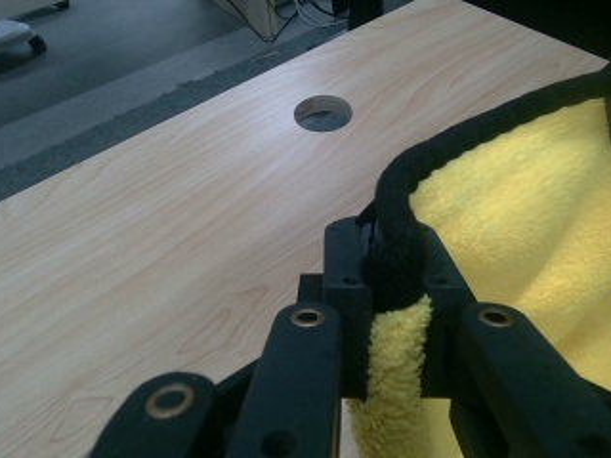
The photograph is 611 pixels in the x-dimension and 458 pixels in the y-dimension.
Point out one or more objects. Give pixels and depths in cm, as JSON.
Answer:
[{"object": "yellow cloth", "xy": [537, 220], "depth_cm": 12.0}]

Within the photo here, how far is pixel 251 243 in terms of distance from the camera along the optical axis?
0.904 feet

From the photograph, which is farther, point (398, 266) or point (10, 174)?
point (10, 174)

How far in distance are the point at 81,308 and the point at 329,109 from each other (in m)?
0.237

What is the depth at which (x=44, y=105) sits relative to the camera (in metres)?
1.371

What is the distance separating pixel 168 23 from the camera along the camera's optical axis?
164.5 centimetres

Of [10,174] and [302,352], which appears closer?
[302,352]

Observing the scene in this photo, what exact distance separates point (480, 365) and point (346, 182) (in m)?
0.248

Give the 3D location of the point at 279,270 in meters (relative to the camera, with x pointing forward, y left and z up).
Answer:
(0.261, 0.016, -0.026)

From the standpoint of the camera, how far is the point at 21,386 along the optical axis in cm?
23.0

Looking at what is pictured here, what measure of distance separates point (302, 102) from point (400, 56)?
115 mm

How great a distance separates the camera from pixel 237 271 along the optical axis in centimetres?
26.3

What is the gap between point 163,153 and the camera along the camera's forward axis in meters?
0.335

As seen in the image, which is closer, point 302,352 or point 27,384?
point 302,352

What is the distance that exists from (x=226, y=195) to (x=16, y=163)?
1.199 m

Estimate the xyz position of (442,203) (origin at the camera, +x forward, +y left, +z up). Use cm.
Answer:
(9.9, -3.3, 0.6)

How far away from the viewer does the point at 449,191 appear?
10.1cm

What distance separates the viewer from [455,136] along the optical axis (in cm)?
10.4
